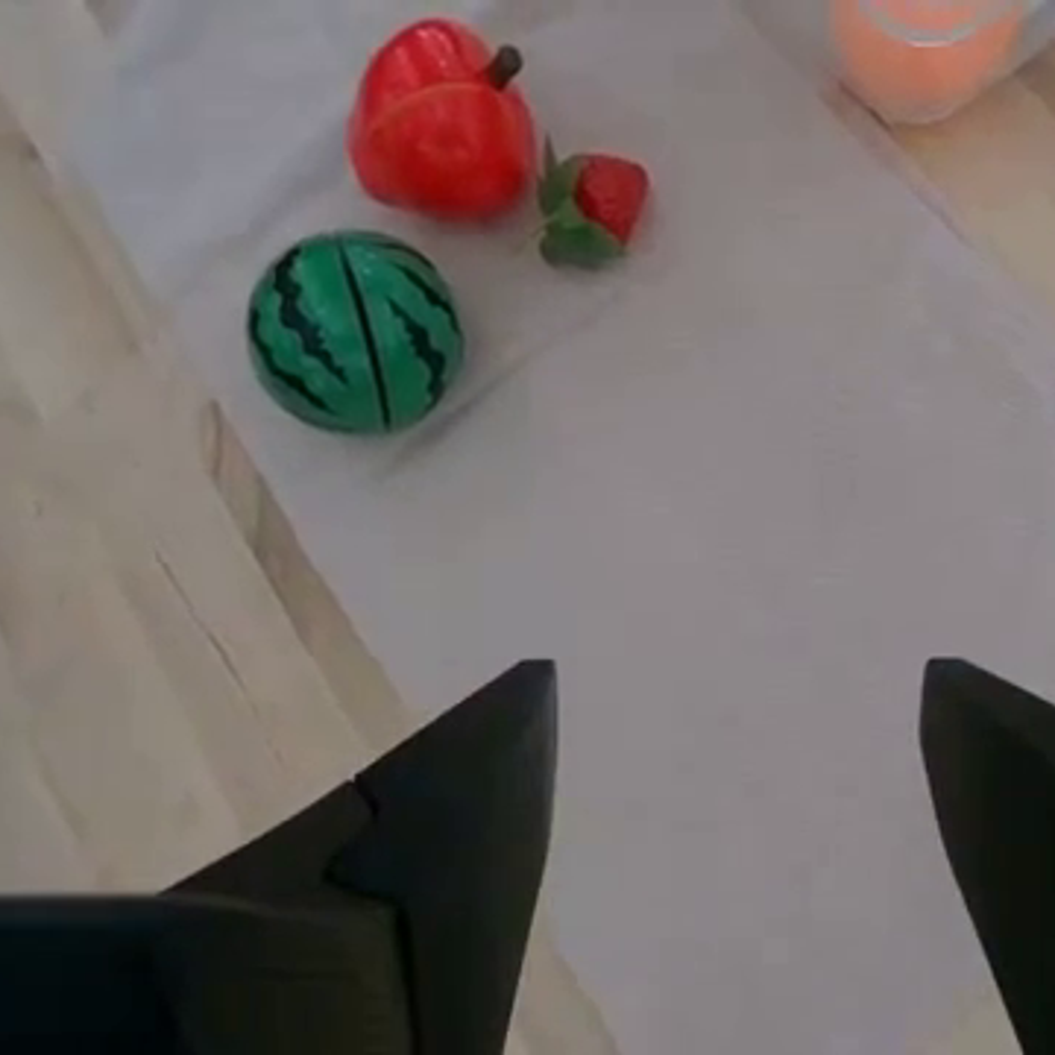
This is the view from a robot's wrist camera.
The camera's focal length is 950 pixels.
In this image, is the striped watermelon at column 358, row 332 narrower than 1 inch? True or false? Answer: False
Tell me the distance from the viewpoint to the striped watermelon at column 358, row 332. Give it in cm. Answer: It's 26.7 centimeters away.
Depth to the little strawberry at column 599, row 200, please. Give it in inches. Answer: That's 11.6 inches.
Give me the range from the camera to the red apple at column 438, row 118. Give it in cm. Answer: Estimated at 28.4 centimeters.
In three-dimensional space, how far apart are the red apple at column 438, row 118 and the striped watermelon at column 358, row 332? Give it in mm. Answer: 72 millimeters
